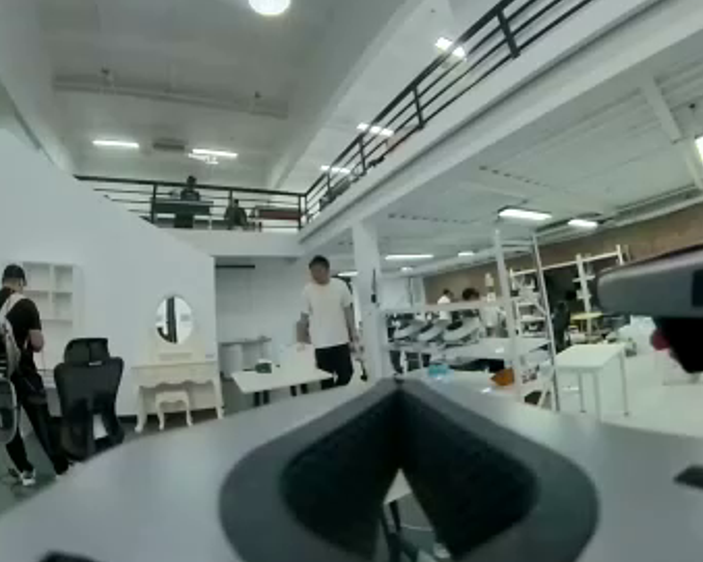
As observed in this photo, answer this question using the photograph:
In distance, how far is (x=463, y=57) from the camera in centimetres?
254.3

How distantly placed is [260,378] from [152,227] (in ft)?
8.815

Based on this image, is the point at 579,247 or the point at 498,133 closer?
the point at 498,133

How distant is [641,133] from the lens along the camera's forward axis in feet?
7.295

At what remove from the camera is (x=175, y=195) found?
18.407 feet

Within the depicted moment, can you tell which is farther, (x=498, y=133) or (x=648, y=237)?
(x=648, y=237)

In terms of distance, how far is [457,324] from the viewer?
307.7cm

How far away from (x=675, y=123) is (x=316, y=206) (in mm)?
6453

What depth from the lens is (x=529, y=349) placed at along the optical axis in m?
2.253

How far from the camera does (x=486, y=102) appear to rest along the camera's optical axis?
6.744 ft

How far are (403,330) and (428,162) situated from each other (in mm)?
1918

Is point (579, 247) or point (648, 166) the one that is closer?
point (648, 166)

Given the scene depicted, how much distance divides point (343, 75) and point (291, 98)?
7.575 ft

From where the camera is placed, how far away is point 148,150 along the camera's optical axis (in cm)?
718.0

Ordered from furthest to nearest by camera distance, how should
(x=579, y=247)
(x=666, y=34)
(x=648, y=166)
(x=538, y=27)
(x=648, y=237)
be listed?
1. (x=579, y=247)
2. (x=648, y=237)
3. (x=648, y=166)
4. (x=538, y=27)
5. (x=666, y=34)

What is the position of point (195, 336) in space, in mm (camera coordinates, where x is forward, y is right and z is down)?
(3995, -2017, 757)

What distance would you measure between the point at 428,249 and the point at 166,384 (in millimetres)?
5119

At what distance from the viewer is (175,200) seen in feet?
18.053

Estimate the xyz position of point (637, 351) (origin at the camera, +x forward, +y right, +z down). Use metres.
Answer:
(3.957, 4.677, 1.398)

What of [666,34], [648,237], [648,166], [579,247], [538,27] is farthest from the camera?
[579,247]

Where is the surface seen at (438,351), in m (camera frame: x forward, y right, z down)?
(2.959, 0.827, 0.702)

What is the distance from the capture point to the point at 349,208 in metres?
4.322

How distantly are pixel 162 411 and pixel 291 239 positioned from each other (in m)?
3.811
